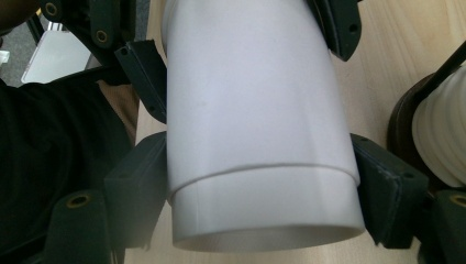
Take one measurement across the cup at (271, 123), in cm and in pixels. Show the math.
Physical size ≈ 5.4 cm
Edges: (167, 127), (345, 121)
Size in the image = sqrt((345 - 167)^2 + (127 - 121)^2) = 178 px
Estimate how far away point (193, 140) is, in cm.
6.3
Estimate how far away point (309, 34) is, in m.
0.076
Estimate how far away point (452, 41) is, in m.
0.183
